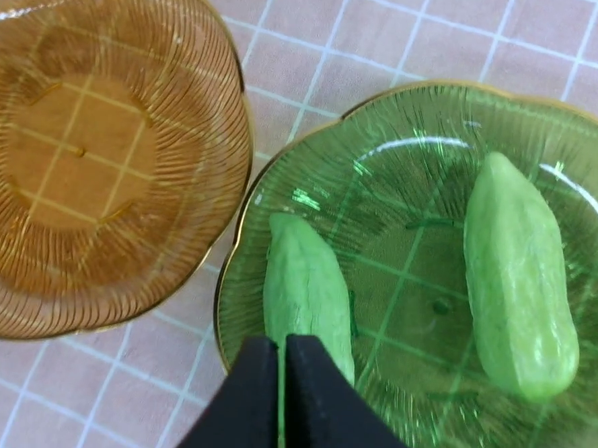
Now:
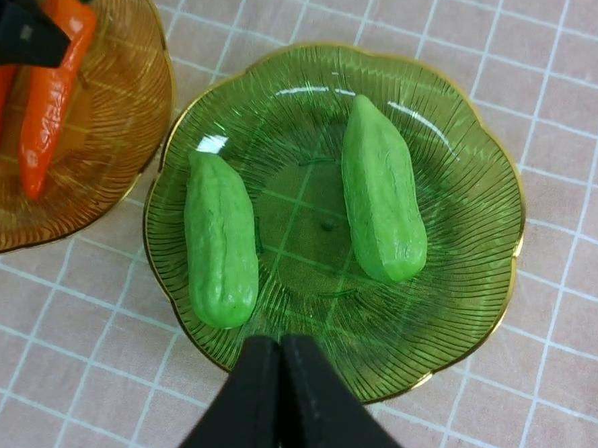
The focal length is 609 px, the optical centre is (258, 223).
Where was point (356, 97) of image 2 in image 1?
[488, 153]
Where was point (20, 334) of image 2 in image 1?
[77, 417]
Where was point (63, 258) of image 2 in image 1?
[124, 330]
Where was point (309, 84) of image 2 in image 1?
[425, 133]
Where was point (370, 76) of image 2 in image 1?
[508, 124]
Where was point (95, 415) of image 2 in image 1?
out of view
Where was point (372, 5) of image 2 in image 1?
[509, 17]
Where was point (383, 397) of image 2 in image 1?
out of view
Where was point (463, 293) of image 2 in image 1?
out of view
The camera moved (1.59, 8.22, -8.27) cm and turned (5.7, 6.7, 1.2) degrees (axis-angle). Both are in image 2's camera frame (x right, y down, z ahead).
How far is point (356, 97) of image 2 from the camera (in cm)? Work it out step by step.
Same point in image 1: (488, 153)
Lens distortion: small
With the camera's turn undone = (488, 153) rotated by (-5.7, -6.7, -1.2) degrees = (408, 211)
Parallax in y = 211 − 97 = 114 px
Pixels from centre = 211 − 223 = -12 px
Depth = (focal length × move down − pixels from centre × move ahead) / parallax = (609 × 8.22 − (-12) × (-8.27)) / 114 = (5005.98 − 99.24) / 114 = 4906.74 / 114 = 43.0 cm
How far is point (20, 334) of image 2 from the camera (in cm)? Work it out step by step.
Same point in image 1: (77, 417)
Lens distortion: small
With the camera's turn undone = (77, 417) rotated by (-5.7, -6.7, -1.2) degrees = (-8, 501)
Parallax in y = 501 − 334 = 167 px
Pixels from centre = 501 − 223 = 278 px
Depth = (focal length × move down − pixels from centre × move ahead) / parallax = (609 × 8.22 − 278 × (-8.27)) / 167 = (5005.98 − (-2299.06)) / 167 = 7305.04 / 167 = 43.7 cm
